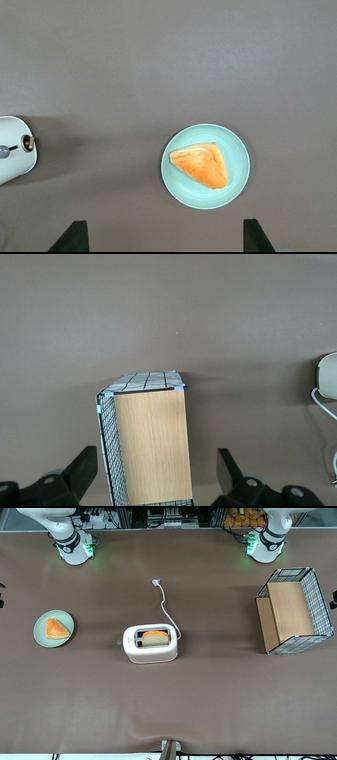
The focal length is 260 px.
distance from camera to the grey button at column 2, row 152? Answer: The depth is 46.5 cm.
sideways move needed to align with the grey button at column 2, row 152? Answer: Maybe 31.7 cm to the left.
